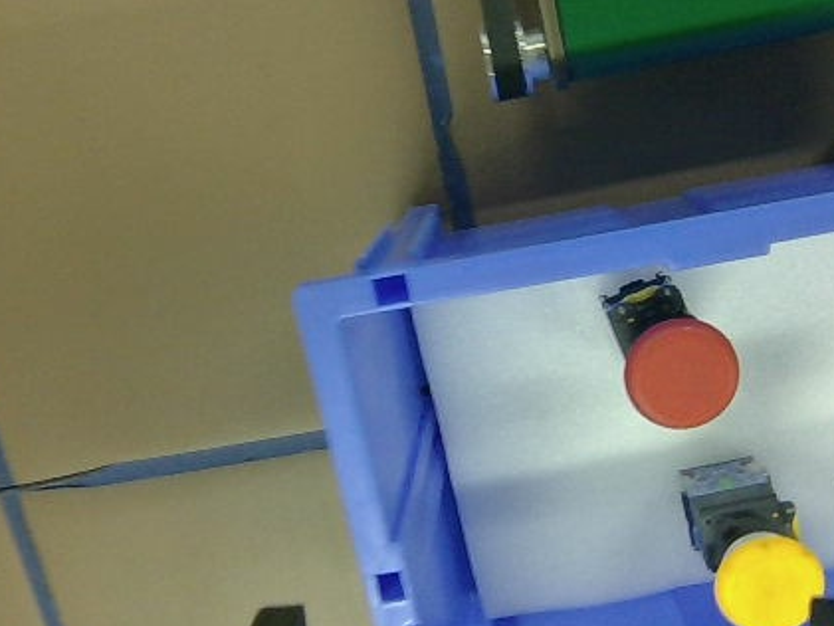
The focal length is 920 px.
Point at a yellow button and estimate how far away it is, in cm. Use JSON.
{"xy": [769, 577], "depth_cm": 32.5}
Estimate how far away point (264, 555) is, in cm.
44.2
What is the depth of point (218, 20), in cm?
38.6
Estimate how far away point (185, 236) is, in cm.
40.7
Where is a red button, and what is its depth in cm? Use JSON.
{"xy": [682, 367], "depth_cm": 30.6}
